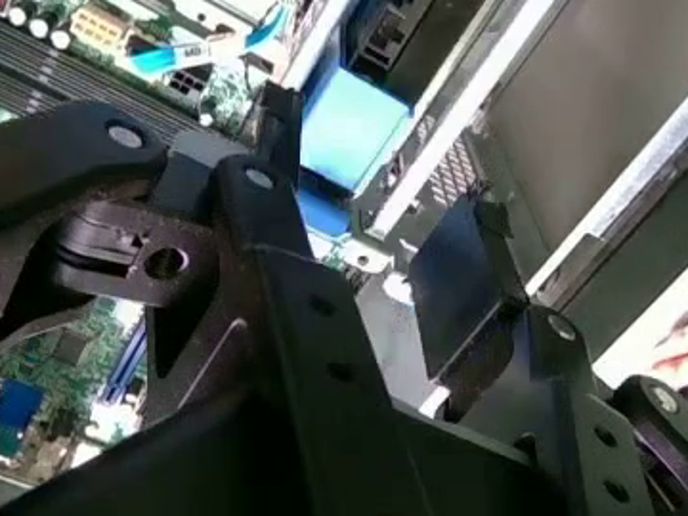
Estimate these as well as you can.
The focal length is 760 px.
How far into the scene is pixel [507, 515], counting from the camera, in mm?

About 84 millimeters

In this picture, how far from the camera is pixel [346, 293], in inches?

About 4 inches

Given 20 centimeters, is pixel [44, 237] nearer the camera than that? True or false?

True

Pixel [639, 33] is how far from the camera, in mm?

About 243 millimeters

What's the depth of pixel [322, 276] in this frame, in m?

About 0.10 meters

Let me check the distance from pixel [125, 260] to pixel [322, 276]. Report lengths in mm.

About 28 millimeters

